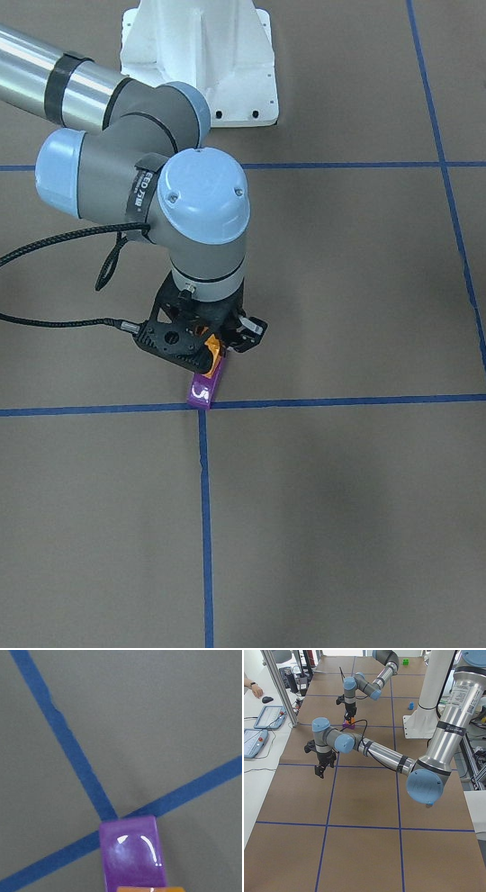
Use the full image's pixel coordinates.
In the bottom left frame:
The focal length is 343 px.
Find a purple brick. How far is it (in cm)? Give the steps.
Pixel: (130, 855)
Edges: (105, 881), (165, 873)
Span in the image = sqrt((165 - 105)^2 + (881 - 873)^2) = 61 px
Actual span ≈ 3.1 cm
Distance from the camera = focal length * actual span / span in the image = 343 * 3.1 / 61 = 17.4 cm
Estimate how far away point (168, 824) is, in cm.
20.1
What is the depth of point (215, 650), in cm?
20.0
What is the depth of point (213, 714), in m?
0.201
